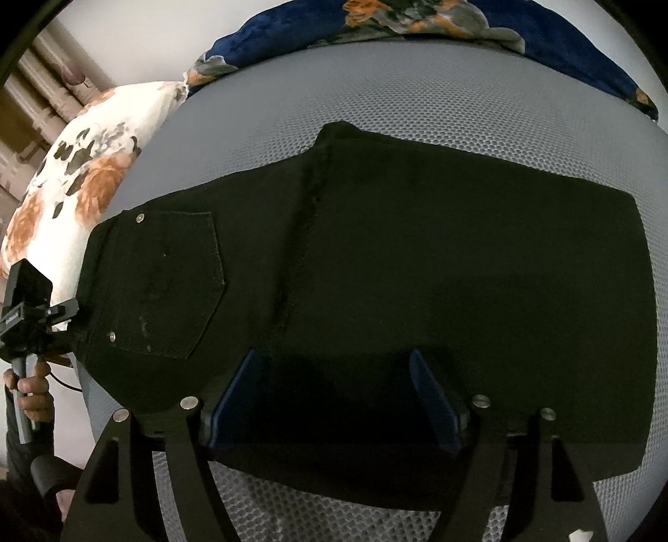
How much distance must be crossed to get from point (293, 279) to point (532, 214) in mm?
147

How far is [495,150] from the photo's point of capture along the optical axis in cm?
14.3

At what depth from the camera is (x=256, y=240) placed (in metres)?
0.157

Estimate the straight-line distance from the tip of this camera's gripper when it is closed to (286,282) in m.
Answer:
0.046

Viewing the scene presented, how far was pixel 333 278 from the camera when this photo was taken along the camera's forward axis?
0.438ft

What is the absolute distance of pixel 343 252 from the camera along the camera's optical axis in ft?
0.450

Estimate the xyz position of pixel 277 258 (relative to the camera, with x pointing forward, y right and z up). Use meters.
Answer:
(0.148, -0.033, 0.014)

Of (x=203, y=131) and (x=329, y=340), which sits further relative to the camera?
(x=203, y=131)

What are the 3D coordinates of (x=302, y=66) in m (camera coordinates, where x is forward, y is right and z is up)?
(0.284, -0.047, 0.327)

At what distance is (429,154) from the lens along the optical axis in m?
0.145

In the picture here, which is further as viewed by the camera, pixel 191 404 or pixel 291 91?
pixel 291 91

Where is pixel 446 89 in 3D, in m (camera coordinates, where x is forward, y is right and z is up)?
(0.184, 0.113, 0.193)

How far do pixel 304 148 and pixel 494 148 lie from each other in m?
0.151

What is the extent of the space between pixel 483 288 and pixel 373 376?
0.068 meters

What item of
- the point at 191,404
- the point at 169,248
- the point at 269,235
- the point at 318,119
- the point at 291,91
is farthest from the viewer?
the point at 291,91

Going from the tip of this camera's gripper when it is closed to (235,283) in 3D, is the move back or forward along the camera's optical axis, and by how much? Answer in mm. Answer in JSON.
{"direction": "forward", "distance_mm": 22}

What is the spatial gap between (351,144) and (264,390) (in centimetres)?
16.1

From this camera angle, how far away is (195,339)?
0.482ft

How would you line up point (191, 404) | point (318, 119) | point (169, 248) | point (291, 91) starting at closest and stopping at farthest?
1. point (191, 404)
2. point (169, 248)
3. point (318, 119)
4. point (291, 91)

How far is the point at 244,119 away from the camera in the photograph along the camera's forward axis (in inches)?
9.93

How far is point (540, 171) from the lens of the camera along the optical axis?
4.81 inches

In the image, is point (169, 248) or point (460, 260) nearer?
point (460, 260)

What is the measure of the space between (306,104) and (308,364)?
0.831 ft

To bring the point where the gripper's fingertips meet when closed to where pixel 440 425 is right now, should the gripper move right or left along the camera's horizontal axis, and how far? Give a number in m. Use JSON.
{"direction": "right", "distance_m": 0.035}

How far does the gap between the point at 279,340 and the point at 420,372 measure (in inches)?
2.88

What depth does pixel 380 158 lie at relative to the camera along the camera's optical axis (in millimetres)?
151

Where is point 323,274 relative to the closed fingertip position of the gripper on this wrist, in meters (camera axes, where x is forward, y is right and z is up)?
(0.007, -0.006, 0.041)
